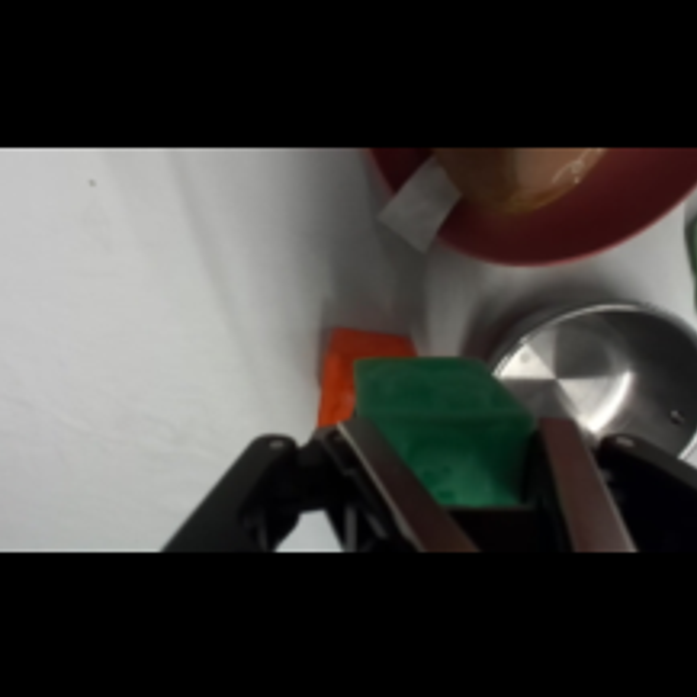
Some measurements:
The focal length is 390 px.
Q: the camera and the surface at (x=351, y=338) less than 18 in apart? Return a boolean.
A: true
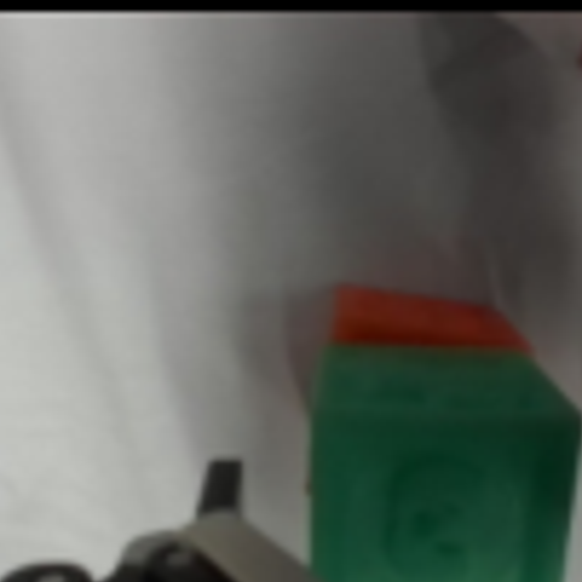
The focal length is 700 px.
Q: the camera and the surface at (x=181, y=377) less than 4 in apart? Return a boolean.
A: false
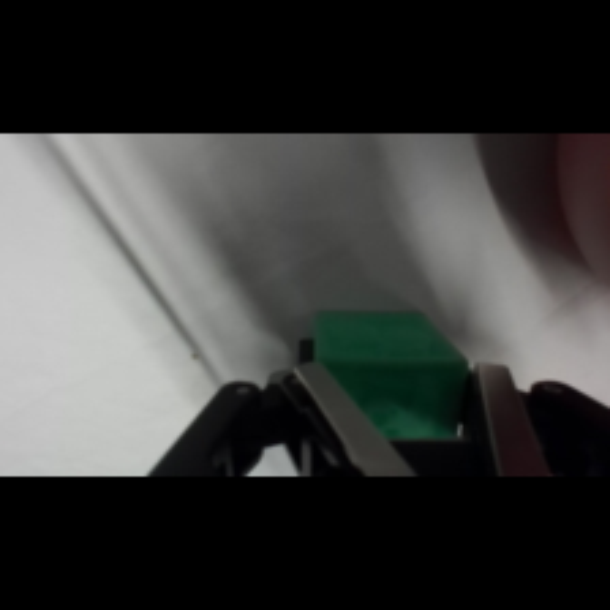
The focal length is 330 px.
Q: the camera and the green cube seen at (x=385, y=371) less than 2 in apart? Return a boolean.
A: false
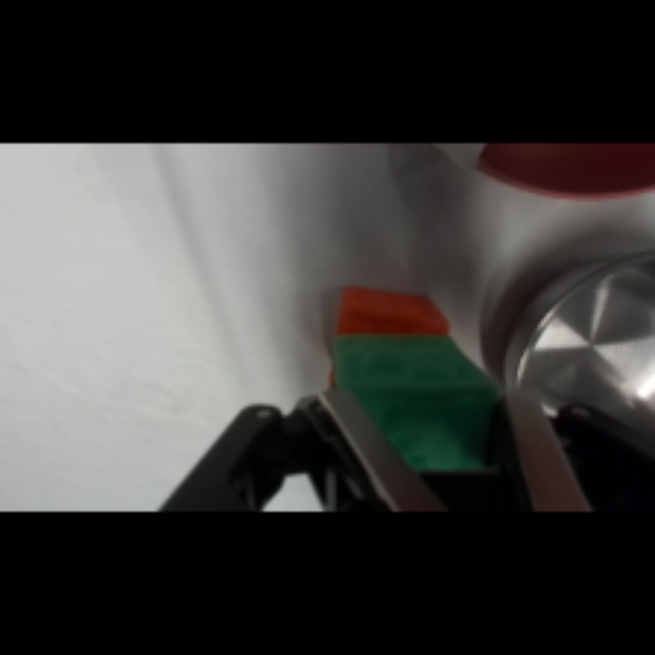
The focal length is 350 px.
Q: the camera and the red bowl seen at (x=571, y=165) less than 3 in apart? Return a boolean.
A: false
